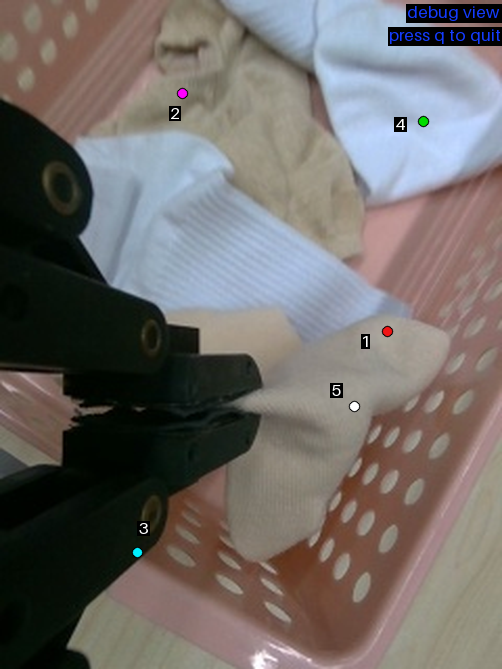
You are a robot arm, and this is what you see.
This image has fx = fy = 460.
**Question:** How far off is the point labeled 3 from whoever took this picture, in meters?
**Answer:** 0.065 m.

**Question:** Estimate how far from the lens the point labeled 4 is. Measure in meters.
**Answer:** 0.210 m.

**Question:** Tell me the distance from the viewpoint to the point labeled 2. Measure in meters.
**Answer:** 0.195 m.

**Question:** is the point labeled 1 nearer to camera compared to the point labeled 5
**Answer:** No.

